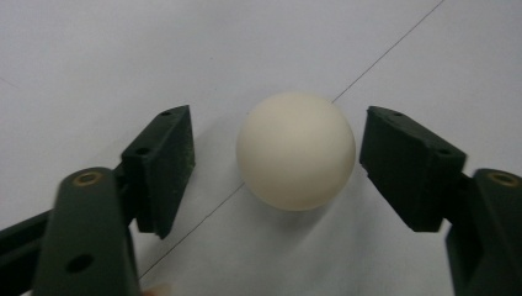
[request] What width must the gripper clear to close on the white ball? Answer in mm. Just the number.
[reply] 37
